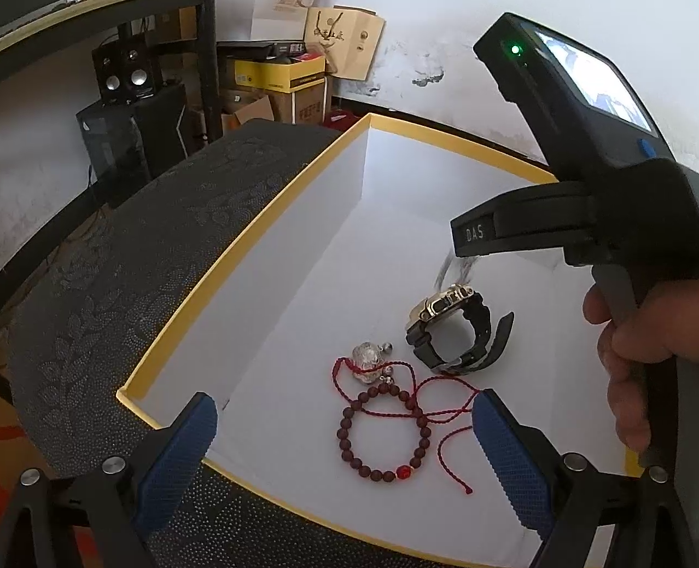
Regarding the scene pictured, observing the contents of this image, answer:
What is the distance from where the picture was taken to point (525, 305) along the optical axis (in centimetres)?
29.3

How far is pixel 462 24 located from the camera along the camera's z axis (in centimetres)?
105.2

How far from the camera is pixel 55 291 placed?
25.4 centimetres

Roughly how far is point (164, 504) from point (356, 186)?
320mm

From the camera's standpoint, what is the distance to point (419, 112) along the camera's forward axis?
1.444 metres

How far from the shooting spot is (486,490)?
0.605 ft

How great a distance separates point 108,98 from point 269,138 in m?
0.712

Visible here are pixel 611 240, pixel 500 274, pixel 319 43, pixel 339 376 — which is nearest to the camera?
pixel 611 240

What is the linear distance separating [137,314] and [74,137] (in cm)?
105.2

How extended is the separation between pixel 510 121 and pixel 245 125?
128.2cm

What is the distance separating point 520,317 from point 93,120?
1167mm

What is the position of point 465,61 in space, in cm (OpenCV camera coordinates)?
(51.1, -97.8, 117.5)

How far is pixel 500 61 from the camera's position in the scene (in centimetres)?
10.7

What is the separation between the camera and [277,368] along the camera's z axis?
23.2 centimetres

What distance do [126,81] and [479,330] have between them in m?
1.037

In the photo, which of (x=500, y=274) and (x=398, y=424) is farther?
(x=500, y=274)

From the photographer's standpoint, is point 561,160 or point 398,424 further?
point 398,424

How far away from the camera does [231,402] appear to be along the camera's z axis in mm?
211

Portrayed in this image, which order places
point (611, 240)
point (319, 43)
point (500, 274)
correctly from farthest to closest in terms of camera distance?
1. point (319, 43)
2. point (500, 274)
3. point (611, 240)

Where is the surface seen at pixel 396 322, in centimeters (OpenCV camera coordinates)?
(3.8, 3.0, 26.9)

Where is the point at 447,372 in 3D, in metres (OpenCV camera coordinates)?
(0.074, 0.066, 0.239)

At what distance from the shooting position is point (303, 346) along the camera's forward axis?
0.809 ft

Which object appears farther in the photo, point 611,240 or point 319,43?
point 319,43
